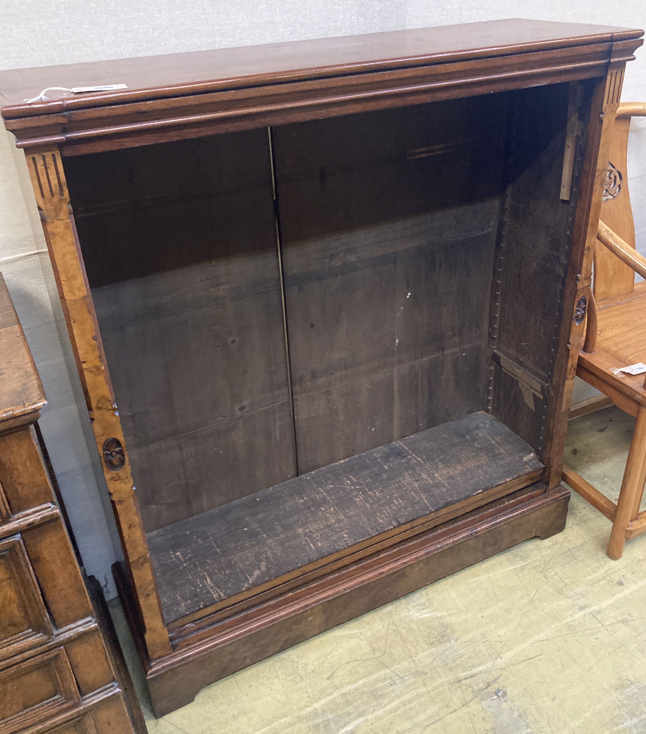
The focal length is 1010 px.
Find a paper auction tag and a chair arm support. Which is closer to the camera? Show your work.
Paper auction tag: pixel (98, 88), depth ≈ 156.1 cm
Chair arm support: pixel (591, 325), depth ≈ 224.9 cm
Compare the depths: 156.1 < 224.9
Closer to the camera: paper auction tag
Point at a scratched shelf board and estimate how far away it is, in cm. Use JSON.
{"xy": [335, 512], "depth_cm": 222.8}
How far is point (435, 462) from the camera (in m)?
2.370
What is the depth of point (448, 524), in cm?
225.1
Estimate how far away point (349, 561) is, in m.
2.152
